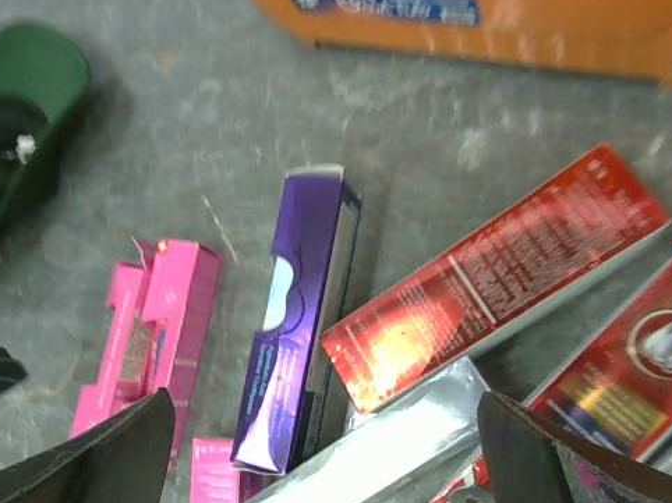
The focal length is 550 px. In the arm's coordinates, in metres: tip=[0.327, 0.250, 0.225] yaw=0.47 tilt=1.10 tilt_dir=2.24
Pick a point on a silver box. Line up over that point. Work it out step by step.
Silver box: pixel (428, 425)
Spot straight below the gripper: (439, 420)
Offset right in the picture ~ -0.006 m
Offset up in the picture ~ -0.003 m
Picture right, in the arm's axes = (cos(yaw), sin(yaw)) = (cos(0.47), sin(0.47)) = (0.892, 0.453)
Picture up, in the arm's axes = (-sin(yaw), cos(yaw)) = (-0.453, 0.892)
Move = offset right * picture right + offset up * picture up = -0.006 * (0.892, 0.453) + (-0.003) * (-0.453, 0.892) = (-0.004, -0.005) m
New position = tip + move = (0.327, 0.250) + (-0.004, -0.005) = (0.323, 0.245) m
Length of the move = sqrt((-0.004)**2 + (-0.005)**2) = 0.006 m
Lined up already (within 0.02 m)? 0.006 < 0.02, so yes
